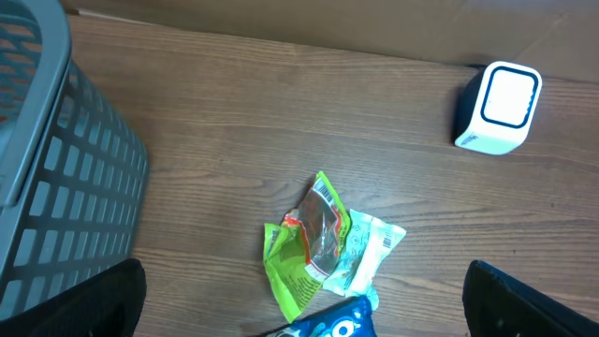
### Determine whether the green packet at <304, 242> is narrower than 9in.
yep

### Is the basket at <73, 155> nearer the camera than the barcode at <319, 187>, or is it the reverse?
the basket

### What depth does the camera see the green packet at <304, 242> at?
about 40.8cm

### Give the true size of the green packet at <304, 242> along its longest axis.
about 14.6cm

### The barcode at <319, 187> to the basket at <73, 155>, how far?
about 28.4cm

